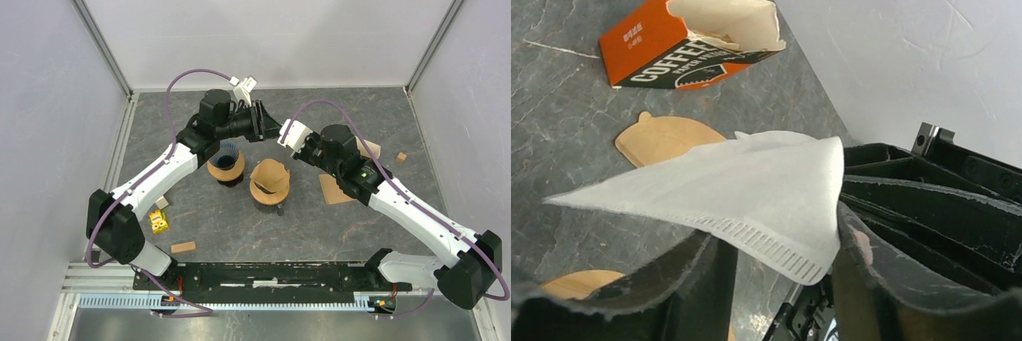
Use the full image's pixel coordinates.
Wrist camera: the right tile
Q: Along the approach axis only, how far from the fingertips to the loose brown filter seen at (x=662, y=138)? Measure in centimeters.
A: 22.6 cm forward.
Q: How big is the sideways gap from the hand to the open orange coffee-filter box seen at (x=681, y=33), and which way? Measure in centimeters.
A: Roughly 8.4 cm left for the open orange coffee-filter box seen at (x=681, y=33).
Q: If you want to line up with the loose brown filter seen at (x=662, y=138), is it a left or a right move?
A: Going by the photo, left.
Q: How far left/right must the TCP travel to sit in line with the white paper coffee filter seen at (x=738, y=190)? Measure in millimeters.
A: Looks like 15 mm left.
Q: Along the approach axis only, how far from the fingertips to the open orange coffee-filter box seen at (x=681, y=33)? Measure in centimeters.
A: Roughly 21.7 cm.
